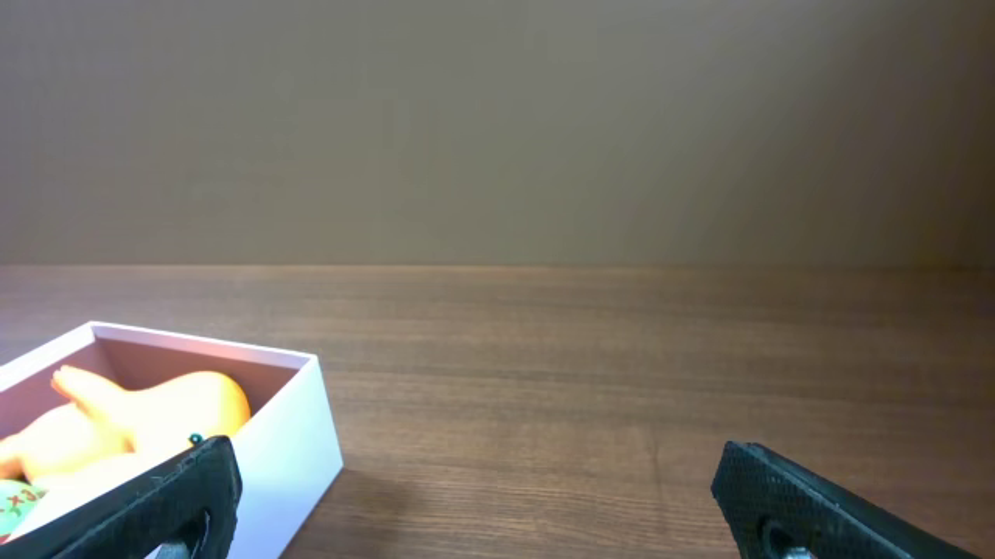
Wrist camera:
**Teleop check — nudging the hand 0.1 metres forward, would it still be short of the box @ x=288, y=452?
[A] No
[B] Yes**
B

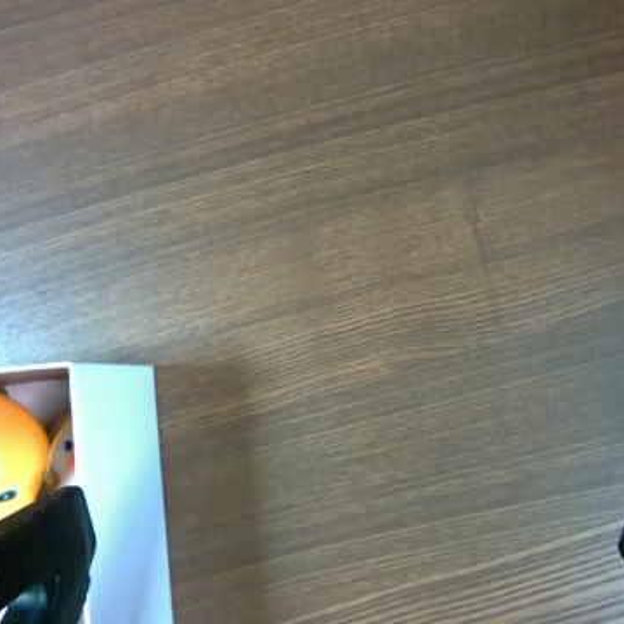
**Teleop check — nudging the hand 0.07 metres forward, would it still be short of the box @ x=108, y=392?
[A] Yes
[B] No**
A

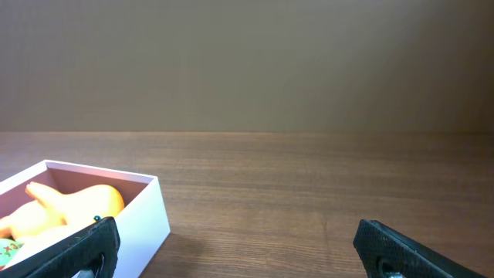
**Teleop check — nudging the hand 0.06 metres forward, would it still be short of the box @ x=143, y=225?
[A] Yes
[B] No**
A

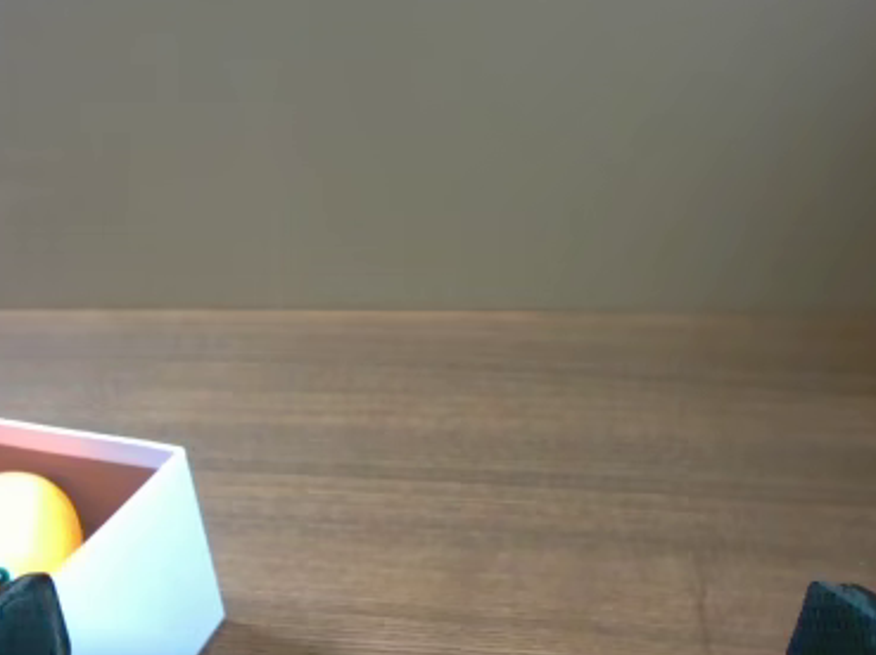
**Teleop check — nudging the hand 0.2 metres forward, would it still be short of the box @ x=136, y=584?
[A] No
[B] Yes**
A

